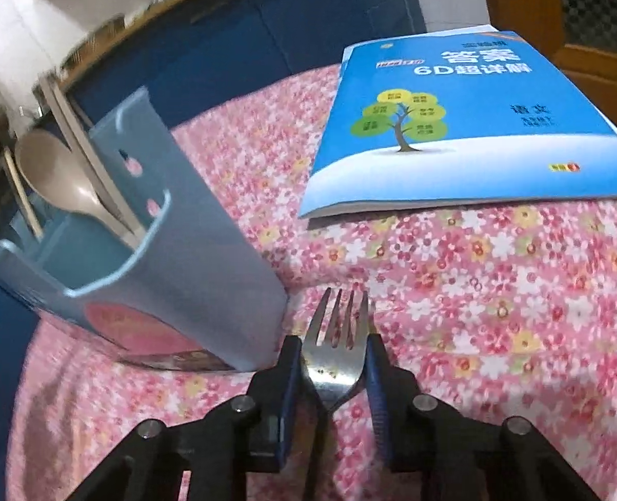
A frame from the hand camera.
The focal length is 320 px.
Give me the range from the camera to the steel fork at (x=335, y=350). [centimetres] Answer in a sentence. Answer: In this image, the depth of the steel fork at (x=335, y=350) is roughly 11.1 centimetres.
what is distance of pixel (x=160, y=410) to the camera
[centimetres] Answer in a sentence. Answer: The estimated depth of pixel (x=160, y=410) from the camera is 13.6 centimetres.
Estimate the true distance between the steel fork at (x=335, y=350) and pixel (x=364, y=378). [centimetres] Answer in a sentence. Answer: A string stretched from the steel fork at (x=335, y=350) to pixel (x=364, y=378) would measure 1.5 centimetres.
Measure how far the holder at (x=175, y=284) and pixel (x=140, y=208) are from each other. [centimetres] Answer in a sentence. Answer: The distance from the holder at (x=175, y=284) to pixel (x=140, y=208) is 5.8 centimetres.
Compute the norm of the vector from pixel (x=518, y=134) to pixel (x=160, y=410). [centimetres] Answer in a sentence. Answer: The actual distance between pixel (x=518, y=134) and pixel (x=160, y=410) is close to 24.3 centimetres.
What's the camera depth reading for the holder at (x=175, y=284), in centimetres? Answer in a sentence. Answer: The camera sees the holder at (x=175, y=284) at a depth of 10.1 centimetres.
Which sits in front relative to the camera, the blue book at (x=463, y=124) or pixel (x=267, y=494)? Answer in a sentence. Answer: Of the blue book at (x=463, y=124) and pixel (x=267, y=494), the one in front from the camera's view is pixel (x=267, y=494).
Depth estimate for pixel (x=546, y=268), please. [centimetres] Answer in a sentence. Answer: Pixel (x=546, y=268) lies at roughly 10.0 centimetres from the camera.
